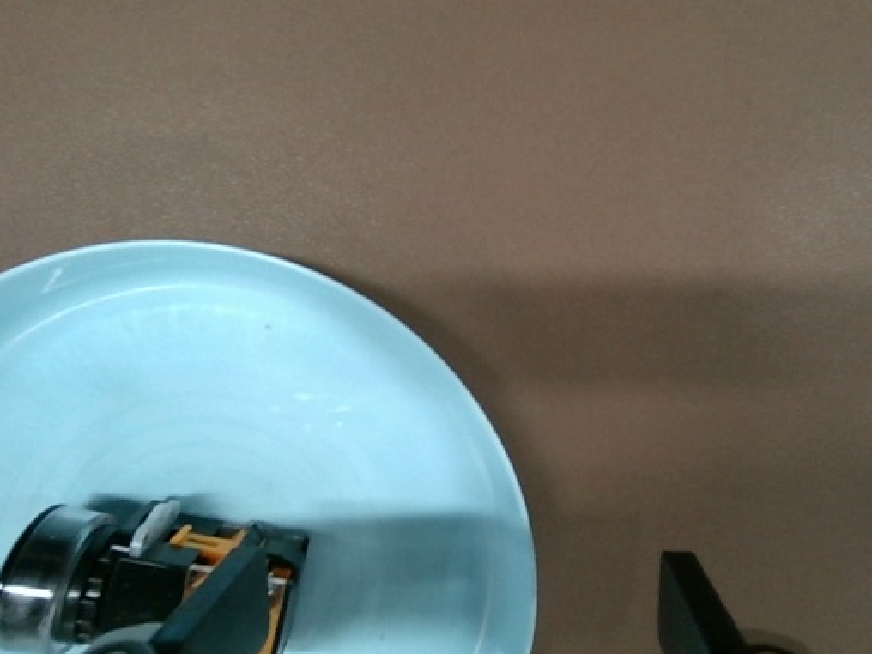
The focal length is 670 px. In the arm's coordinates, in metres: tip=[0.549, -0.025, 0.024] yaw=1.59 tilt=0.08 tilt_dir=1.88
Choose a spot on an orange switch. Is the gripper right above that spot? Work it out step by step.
Orange switch: pixel (122, 577)
Where the gripper would land: (462, 549)
Error right in the picture ≈ -0.081 m
Error up in the picture ≈ 0.007 m, after correcting for the viewing angle (in raw pixels, the point is below the landing spot)
Picture right, in the arm's axes = (cos(yaw), sin(yaw)) = (cos(1.59), sin(1.59)) = (-0.019, 1.000)
Picture up, in the arm's axes = (-sin(yaw), cos(yaw)) = (-1.000, -0.019)
Move = error right × picture right + error up × picture up = -0.081 × (-0.019, 1.000) + 0.007 × (-1.000, -0.019) = (-0.005, -0.081) m
New position = tip + move = (0.549, -0.025) + (-0.005, -0.081) = (0.544, -0.106) m
Length of the move = √((-0.005)² + (-0.081)²) = 0.081 m
Lined up (within 0.02 m)? 0.081 ≥ 0.02, so no
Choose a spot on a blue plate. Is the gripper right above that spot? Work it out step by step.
Blue plate: pixel (208, 380)
Where the gripper would land: (462, 549)
Error right in the picture ≈ -0.068 m
Error up in the picture ≈ 0.050 m
Picture right, in the arm's axes = (cos(yaw), sin(yaw)) = (cos(1.59), sin(1.59)) = (-0.019, 1.000)
Picture up, in the arm's axes = (-sin(yaw), cos(yaw)) = (-1.000, -0.019)
Move = error right × picture right + error up × picture up = -0.068 × (-0.019, 1.000) + 0.050 × (-1.000, -0.019) = (-0.049, -0.069) m
New position = tip + move = (0.549, -0.025) + (-0.049, -0.069) = (0.500, -0.094) m
Length of the move = √((-0.049)² + (-0.069)²) = 0.085 m
Lined up (within 0.02 m)? 0.085 ≥ 0.02, so no
